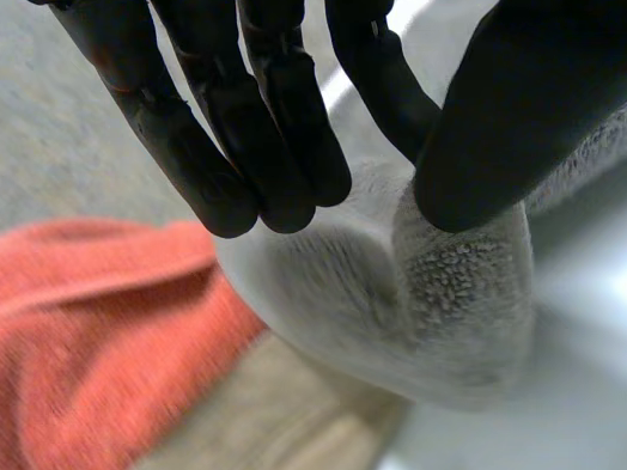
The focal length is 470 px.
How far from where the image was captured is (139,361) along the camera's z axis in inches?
8.04

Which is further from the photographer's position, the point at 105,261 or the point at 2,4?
the point at 2,4

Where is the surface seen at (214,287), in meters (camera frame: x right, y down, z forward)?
(-0.045, 0.024, 0.218)

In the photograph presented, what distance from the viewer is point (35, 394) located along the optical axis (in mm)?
195

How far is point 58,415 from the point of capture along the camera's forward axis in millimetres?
193

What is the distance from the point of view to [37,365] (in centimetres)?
19.8

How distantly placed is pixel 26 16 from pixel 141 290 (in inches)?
17.51

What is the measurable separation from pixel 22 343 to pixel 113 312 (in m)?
0.036

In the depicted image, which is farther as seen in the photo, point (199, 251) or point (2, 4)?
point (2, 4)

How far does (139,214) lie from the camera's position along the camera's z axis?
22.92 inches

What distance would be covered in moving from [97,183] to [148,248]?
370 mm

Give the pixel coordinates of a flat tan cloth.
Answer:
[257,449]

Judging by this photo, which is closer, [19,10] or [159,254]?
[159,254]

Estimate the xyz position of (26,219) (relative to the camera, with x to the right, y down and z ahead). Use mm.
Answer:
(-318, -17, 537)

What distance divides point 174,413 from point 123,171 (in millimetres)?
439

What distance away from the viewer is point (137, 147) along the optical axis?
569 mm

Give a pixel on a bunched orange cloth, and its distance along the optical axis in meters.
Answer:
(65,354), 0.202 meters

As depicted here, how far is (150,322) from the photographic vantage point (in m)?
0.219

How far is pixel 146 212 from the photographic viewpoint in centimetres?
58.6
